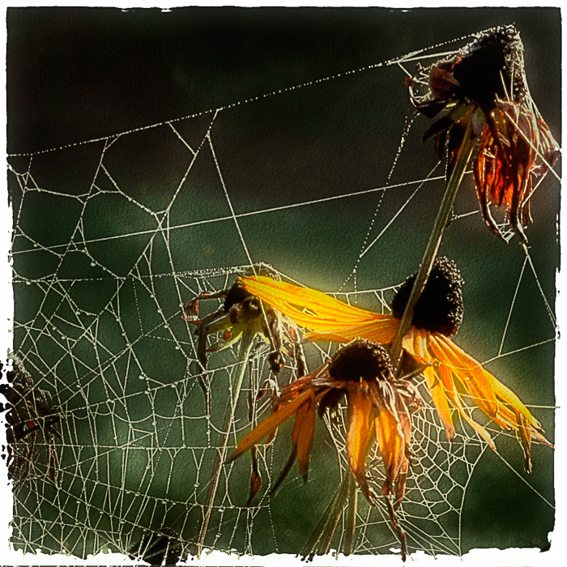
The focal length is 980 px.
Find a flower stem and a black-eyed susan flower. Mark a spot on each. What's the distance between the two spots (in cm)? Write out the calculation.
Flower stem: pixel (434, 244), depth: about 24.1 cm
Black-eyed susan flower: pixel (420, 343), depth: about 23.3 cm
Gap across the image: about 2.4 cm
Depth gap = 24.1 - 23.3 = 0.8 cm
Distance = sqrt(gap across the image^2 + depth gap^2) = sqrt(2.4^2 + 0.8^2) = 2.5 cm
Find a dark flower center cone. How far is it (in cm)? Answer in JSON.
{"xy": [435, 300], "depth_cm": 24.0}
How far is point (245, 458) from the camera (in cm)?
24.6
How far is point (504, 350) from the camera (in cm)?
24.3
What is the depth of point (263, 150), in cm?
24.4
